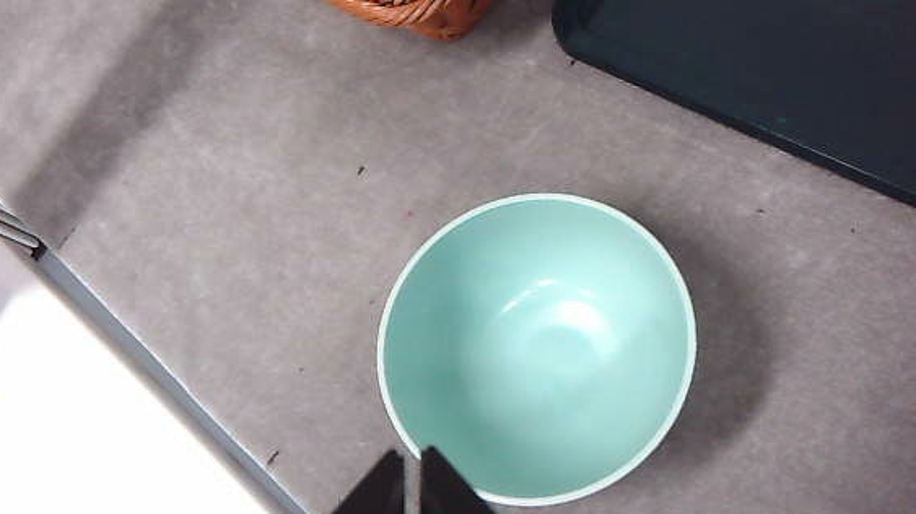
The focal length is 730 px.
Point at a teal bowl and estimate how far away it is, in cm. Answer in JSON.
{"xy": [537, 350], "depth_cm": 32.6}
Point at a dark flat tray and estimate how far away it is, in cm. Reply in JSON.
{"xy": [786, 23], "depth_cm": 32.5}
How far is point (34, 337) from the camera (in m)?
0.457
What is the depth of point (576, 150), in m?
0.352
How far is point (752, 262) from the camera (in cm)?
30.4
